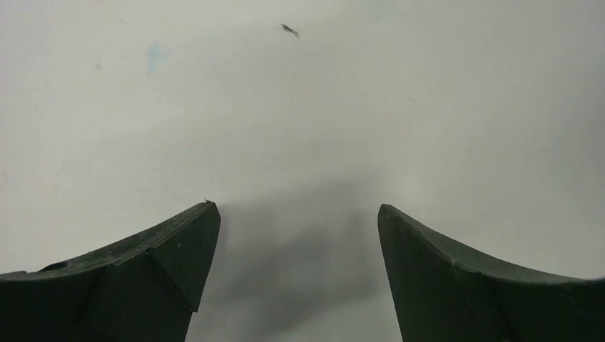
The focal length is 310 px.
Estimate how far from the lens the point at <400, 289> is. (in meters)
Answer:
0.11 m
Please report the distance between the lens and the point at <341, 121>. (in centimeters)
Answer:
19 cm
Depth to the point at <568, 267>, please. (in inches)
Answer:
8 in
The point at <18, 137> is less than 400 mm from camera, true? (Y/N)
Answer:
Y
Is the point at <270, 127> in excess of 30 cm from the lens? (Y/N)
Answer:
N
